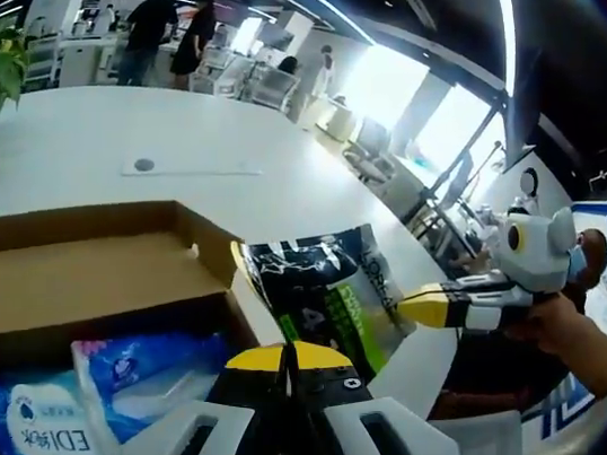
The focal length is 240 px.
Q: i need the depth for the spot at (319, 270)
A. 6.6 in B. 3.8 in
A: A
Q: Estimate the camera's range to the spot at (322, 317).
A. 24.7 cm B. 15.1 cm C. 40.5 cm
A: B
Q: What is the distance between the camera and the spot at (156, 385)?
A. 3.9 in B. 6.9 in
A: A
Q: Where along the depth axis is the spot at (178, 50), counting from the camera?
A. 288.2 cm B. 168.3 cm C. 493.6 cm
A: B
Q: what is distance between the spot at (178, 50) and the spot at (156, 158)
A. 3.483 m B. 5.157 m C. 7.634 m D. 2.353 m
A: D
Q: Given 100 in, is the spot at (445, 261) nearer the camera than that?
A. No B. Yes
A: B
